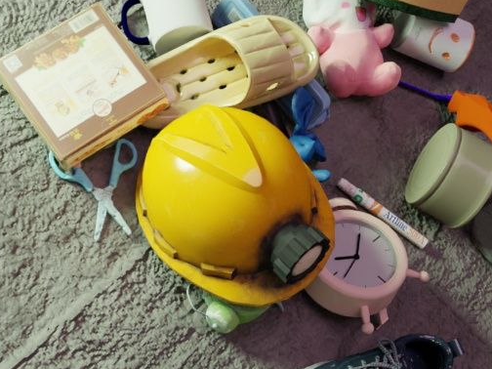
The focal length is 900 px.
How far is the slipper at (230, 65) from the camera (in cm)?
110.1
